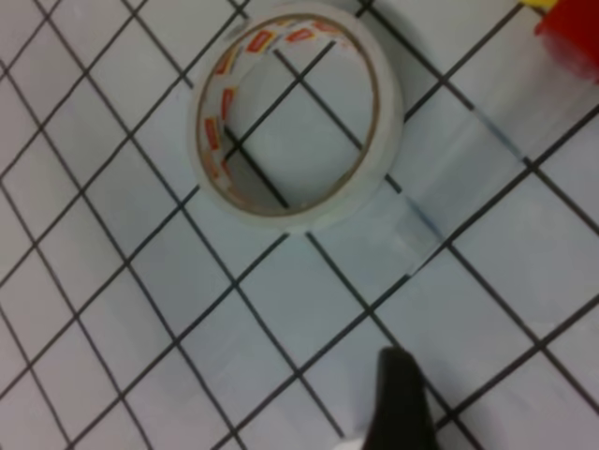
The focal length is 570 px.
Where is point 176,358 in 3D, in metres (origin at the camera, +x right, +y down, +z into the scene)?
(-0.052, 0.054, 0.262)

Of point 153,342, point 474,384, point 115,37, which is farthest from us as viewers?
point 115,37

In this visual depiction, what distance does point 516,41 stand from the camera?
0.212 metres

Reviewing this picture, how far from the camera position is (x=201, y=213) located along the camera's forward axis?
264 mm

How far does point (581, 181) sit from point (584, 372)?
0.065 meters

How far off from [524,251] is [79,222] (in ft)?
0.695

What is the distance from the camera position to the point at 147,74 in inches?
11.14

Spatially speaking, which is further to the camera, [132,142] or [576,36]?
[132,142]

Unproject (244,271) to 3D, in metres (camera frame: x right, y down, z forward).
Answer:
(-0.020, 0.013, 0.251)

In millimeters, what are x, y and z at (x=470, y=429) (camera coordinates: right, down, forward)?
(66, 68, 208)

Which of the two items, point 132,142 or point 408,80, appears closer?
point 408,80

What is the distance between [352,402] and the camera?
0.226m

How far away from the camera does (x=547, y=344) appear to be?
200 mm

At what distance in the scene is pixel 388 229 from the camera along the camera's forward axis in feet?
0.739

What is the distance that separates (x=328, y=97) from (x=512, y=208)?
0.088 metres

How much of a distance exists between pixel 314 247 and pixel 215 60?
9.1 cm

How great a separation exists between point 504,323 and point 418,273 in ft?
0.115

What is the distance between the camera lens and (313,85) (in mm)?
245

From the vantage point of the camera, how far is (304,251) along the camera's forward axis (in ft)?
0.788

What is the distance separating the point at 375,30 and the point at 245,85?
0.204ft

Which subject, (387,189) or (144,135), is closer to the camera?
(387,189)

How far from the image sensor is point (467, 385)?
0.686ft

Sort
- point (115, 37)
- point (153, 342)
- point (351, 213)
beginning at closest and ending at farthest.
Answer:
1. point (351, 213)
2. point (153, 342)
3. point (115, 37)
